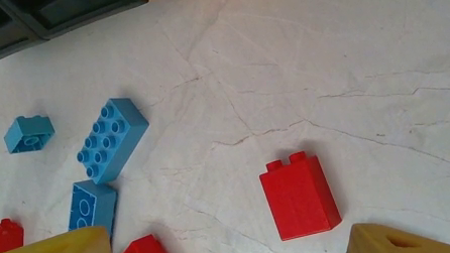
Operator: Which side of the gripper, right or left, faces away from the small blue lego near (29, 134) in the camera image?
Robot: Right.
Operator: To swap the blue brick near (92, 200) and the red lego near (297, 187), which way should someone at the camera slide the red lego near (297, 187), left or right?
Robot: Left.
Operator: With columns numbered from the left edge, is the column shift that would bring the blue brick near (92, 200) to the centre negative or positive?
Robot: Positive.
Operator: Starting your eye at the red lego near (297, 187) in the image and moving it to the small blue lego near (29, 134), does your gaze move left or right?
Robot: Left.
Operator: Towing the red lego near (297, 187) and the small blue lego near (29, 134) away from the lens together, is the red lego near (297, 187) the trailing one?
Robot: Yes.
Operator: A shout from the camera bounces off each object. Which of the small blue lego near (29, 134) or the red lego near (297, 187) sends its echo back quicker?
Robot: The red lego.
